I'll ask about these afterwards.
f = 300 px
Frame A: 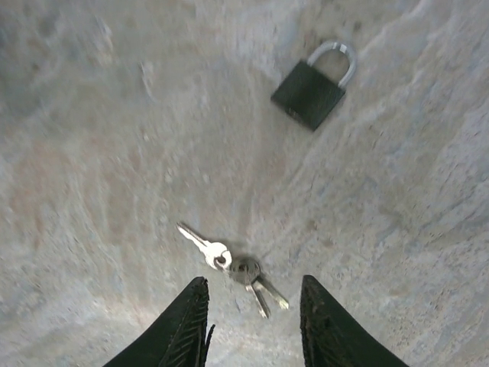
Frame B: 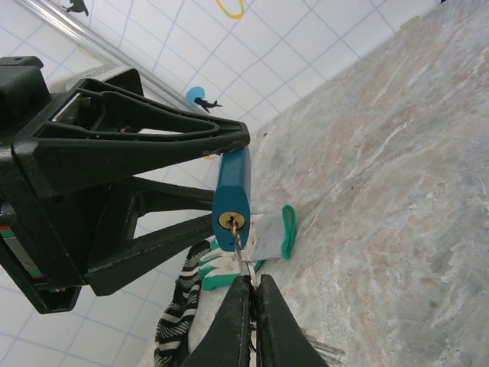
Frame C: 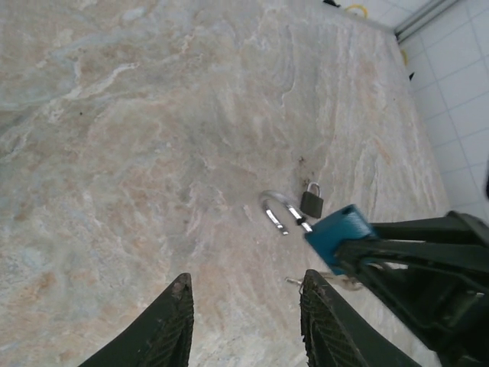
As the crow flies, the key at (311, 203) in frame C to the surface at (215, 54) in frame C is 242 mm.
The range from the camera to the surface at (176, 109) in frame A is 185 mm.
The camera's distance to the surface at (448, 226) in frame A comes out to 165 mm.
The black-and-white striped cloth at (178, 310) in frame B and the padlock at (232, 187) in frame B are 430 mm apart.
